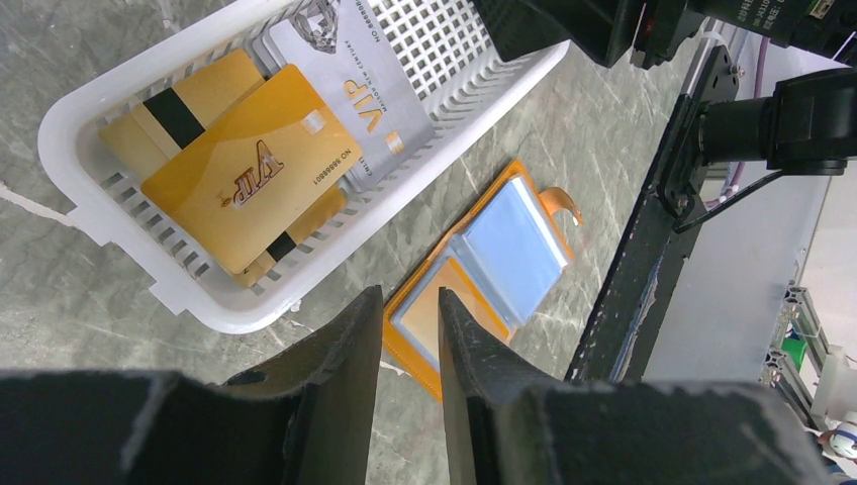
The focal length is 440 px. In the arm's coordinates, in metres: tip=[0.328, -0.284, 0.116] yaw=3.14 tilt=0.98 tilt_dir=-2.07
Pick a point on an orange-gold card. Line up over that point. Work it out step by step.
Orange-gold card: pixel (269, 157)
Where the gripper would land: (304, 265)
Error right in the image ~ -0.024 m
Error up in the image ~ 0.053 m
Image right, in the arm's axes = (cos(yaw), sin(yaw)) = (cos(3.14), sin(3.14)) = (-1.000, 0.002)
Image up, in the arm's axes = (-sin(yaw), cos(yaw)) = (-0.002, -1.000)
Move = error right * image right + error up * image up = -0.024 * (-1.000, 0.002) + 0.053 * (-0.002, -1.000) = (0.024, -0.053) m
Goal = tip + move = (0.328, -0.284) + (0.024, -0.053) = (0.352, -0.337) m
Length of the move = sqrt(0.024**2 + (-0.053)**2) = 0.058 m
Lined up to begin with (within 0.02 m)? 0.058 >= 0.02, so no
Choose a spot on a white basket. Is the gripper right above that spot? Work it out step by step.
White basket: pixel (471, 86)
Where the gripper would land: (304, 265)
Error right in the image ~ 0.111 m
Error up in the image ~ 0.112 m
Image right, in the arm's axes = (cos(yaw), sin(yaw)) = (cos(3.14), sin(3.14)) = (-1.000, 0.002)
Image up, in the arm's axes = (-sin(yaw), cos(yaw)) = (-0.002, -1.000)
Move = error right * image right + error up * image up = 0.111 * (-1.000, 0.002) + 0.112 * (-0.002, -1.000) = (-0.111, -0.112) m
Goal = tip + move = (0.328, -0.284) + (-0.111, -0.112) = (0.217, -0.396) m
Length of the move = sqrt((-0.111)**2 + (-0.112)**2) = 0.158 m
Lined up (within 0.02 m)? 0.158 >= 0.02, so no
